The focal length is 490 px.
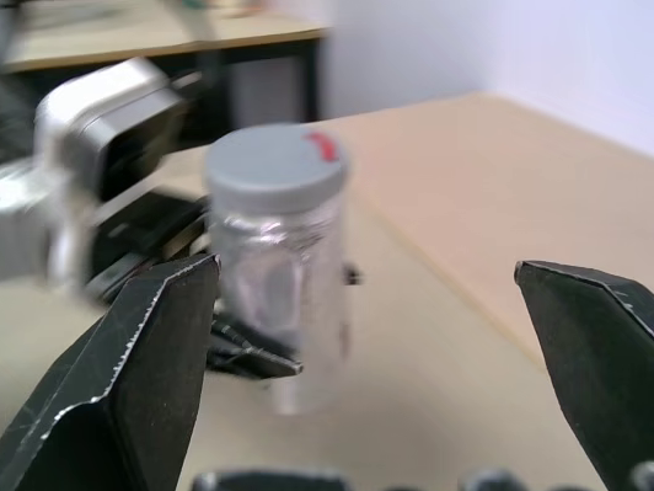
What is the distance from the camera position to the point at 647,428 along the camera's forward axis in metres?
0.067

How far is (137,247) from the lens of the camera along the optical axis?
0.215m

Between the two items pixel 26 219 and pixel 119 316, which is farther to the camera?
pixel 26 219

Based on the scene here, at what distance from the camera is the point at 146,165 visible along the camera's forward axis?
20.4 centimetres

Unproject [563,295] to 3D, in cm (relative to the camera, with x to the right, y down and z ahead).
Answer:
(4.2, 0.9, 8.5)

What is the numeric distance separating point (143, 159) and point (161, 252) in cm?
4.5

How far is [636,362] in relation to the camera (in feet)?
0.223

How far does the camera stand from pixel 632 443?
2.74 inches

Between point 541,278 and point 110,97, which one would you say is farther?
point 110,97

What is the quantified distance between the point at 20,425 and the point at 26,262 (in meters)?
0.185

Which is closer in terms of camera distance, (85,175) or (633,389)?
(633,389)

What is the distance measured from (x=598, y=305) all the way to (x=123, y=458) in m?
0.072

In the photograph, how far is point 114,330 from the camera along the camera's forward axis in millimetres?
66

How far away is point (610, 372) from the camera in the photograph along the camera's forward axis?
7.3 cm

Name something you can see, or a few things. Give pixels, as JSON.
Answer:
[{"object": "grey lid", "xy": [275, 166]}, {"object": "jar", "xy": [280, 288]}]

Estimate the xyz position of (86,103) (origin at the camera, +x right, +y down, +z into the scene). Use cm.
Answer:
(-8.9, -5.2, 17.5)

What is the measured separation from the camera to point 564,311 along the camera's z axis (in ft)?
0.278

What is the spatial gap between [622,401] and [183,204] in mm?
209
